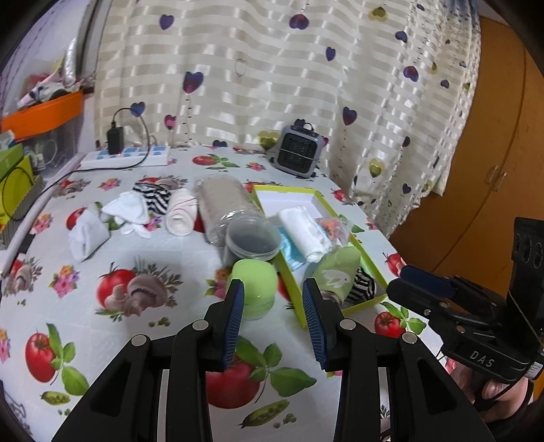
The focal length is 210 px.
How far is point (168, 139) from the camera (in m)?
0.54
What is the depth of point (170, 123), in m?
0.51
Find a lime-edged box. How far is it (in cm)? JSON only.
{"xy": [261, 188], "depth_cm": 41.6}
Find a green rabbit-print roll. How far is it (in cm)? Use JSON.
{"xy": [334, 272], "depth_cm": 26.1}
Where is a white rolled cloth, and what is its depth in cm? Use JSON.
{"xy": [304, 231], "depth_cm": 29.4}
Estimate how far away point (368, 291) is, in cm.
26.6
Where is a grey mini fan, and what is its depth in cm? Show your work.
Position in the image: (298, 150)
Edge pixels: (279, 137), (318, 162)
Apparent size = sqrt((318 - 279)**2 + (162 - 137)**2) = 46 px
Real size ~ 12.5 cm
Distance from the camera = focal length * real size / apparent size = 210 * 12.5 / 46 = 57.1 cm
